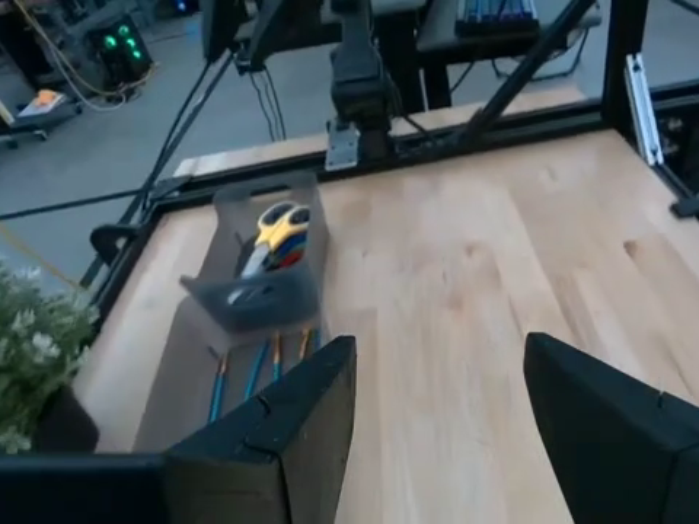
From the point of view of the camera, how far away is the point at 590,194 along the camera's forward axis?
0.573 m

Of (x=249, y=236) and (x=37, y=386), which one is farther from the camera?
(x=249, y=236)

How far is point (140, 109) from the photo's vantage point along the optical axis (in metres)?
3.979

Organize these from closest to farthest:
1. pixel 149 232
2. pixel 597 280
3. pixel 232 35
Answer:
pixel 232 35 → pixel 597 280 → pixel 149 232

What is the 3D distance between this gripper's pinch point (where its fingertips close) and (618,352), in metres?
0.371

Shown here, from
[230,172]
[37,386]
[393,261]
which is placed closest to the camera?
[37,386]

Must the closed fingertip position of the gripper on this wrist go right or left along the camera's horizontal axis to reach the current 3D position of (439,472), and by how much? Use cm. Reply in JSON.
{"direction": "right", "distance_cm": 5.1}

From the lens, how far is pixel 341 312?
528 millimetres

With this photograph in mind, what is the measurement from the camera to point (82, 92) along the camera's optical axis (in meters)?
4.223

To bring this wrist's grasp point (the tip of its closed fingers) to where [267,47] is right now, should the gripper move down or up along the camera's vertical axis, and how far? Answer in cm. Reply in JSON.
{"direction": "up", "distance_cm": 19.8}

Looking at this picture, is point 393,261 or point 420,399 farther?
point 393,261

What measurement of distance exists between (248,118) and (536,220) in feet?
9.784

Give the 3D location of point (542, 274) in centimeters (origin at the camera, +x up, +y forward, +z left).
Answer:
(-1.3, 49.3, -20.9)

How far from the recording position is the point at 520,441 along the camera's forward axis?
0.367 m

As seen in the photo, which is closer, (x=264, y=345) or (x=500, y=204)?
(x=264, y=345)

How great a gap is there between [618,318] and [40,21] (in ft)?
15.948

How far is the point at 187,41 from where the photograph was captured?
5293 millimetres

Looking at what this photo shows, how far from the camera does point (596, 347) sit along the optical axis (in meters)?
0.411

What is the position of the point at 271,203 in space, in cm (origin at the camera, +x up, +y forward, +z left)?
(7.8, 64.1, 10.2)

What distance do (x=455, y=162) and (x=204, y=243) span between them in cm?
38.6

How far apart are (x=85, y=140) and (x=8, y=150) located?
2.444 feet

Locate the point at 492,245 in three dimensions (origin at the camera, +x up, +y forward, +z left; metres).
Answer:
(0.020, 0.546, -0.170)

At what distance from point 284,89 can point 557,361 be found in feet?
12.025

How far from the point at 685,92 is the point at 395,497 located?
706mm

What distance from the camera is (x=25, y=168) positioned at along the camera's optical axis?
3.611 metres

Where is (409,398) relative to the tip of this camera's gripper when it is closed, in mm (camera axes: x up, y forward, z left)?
(-104, 316, -35)

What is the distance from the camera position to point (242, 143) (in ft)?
9.780
